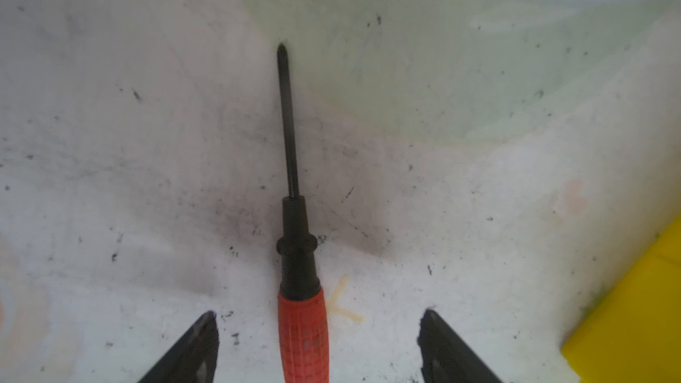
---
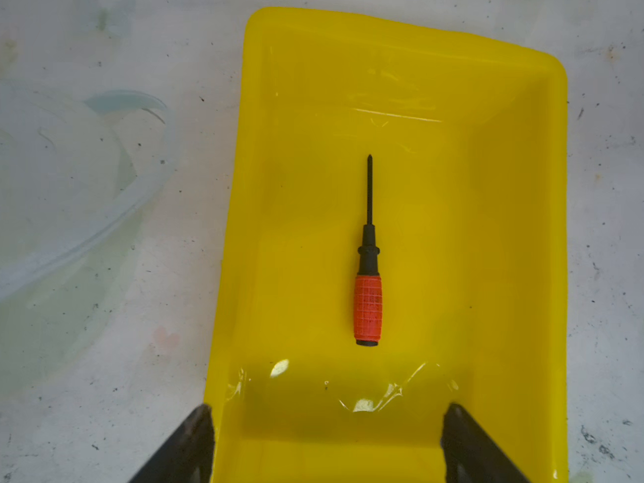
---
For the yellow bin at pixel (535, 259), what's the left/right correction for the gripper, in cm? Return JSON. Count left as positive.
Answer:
{"left_cm": -12.1}
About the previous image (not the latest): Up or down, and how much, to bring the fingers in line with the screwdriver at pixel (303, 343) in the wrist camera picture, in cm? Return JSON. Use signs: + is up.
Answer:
{"up_cm": -0.7}
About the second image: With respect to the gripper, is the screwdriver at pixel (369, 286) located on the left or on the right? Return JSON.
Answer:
{"answer": "right"}
